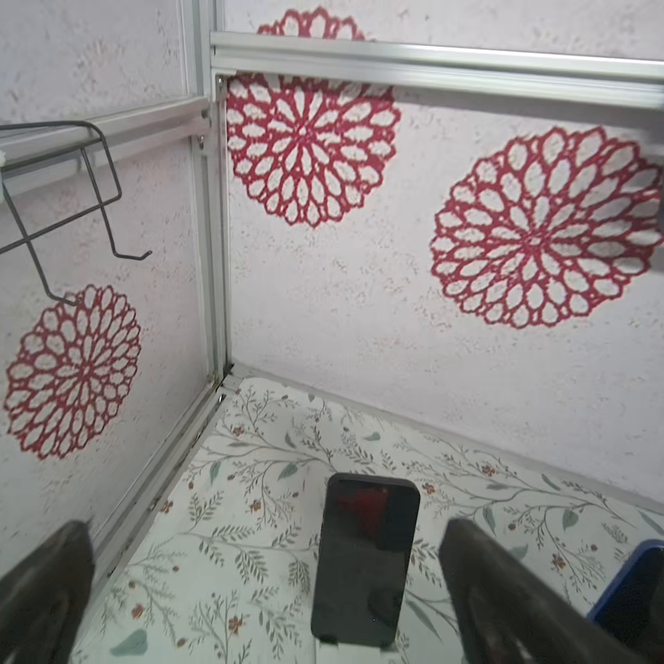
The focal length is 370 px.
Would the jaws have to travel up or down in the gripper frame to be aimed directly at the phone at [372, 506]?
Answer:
down
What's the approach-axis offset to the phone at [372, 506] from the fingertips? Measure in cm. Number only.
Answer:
13.5
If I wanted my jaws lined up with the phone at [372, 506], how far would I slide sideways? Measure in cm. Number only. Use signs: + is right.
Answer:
7.2
